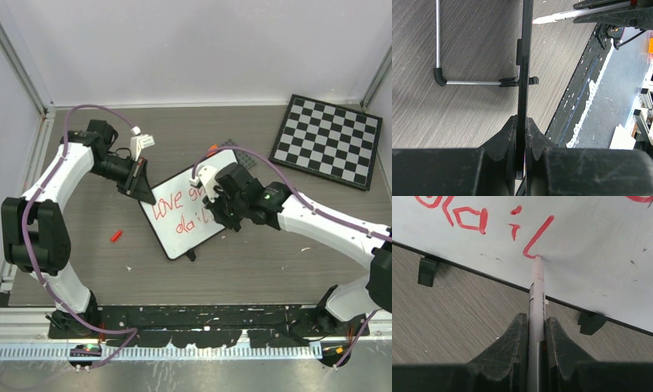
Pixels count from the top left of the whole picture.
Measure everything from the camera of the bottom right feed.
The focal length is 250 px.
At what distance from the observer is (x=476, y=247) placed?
0.197m

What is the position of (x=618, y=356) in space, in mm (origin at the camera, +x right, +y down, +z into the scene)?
(106, 69, 270)

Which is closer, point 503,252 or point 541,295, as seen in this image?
point 541,295

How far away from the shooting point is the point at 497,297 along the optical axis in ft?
0.856

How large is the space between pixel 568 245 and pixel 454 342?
170 mm

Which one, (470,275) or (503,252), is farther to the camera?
(470,275)

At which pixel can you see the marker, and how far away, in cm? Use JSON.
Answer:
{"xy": [534, 287], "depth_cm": 15.8}

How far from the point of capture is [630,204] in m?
0.128

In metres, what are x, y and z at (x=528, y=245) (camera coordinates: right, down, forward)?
(0.005, -0.034, 0.179)

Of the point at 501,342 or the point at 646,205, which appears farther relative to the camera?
the point at 646,205

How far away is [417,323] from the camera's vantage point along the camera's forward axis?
27.1cm

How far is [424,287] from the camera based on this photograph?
262 millimetres

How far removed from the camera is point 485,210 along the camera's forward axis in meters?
0.163

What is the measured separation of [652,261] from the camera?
15.7 cm

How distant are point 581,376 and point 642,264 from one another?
14.4cm

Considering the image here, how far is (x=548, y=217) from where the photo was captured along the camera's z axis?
0.153 meters

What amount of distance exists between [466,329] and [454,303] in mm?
30

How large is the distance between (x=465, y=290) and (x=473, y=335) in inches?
1.89
